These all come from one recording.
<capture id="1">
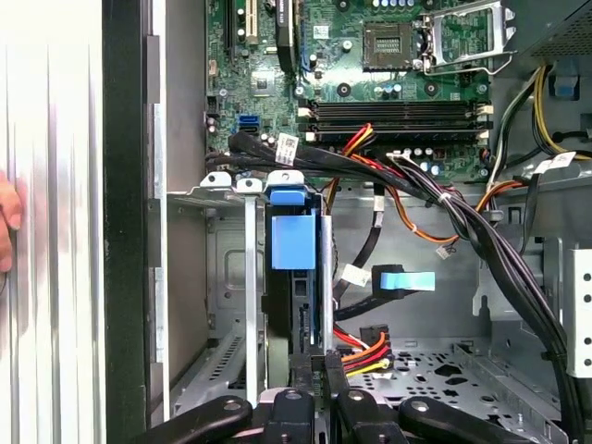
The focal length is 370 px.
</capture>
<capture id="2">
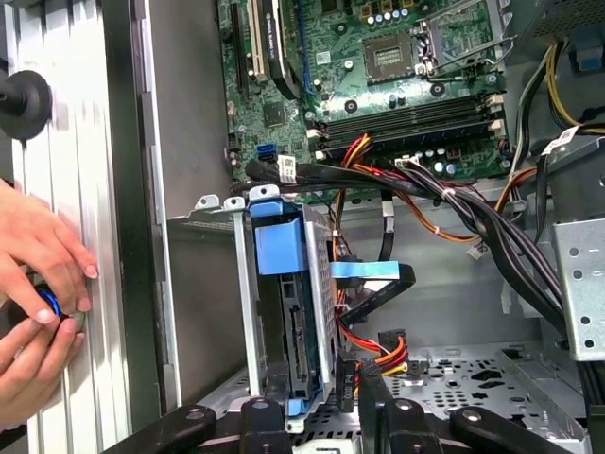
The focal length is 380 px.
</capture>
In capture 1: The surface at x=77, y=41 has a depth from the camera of 341 mm.
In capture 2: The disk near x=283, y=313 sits 204 mm from the camera.
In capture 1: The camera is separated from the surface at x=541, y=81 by 294 mm.
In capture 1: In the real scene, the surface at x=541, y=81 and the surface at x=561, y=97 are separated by 44 mm, point to point.
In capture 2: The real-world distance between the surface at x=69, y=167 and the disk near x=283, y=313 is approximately 361 mm.
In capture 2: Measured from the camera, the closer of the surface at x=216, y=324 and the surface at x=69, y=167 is the surface at x=216, y=324.
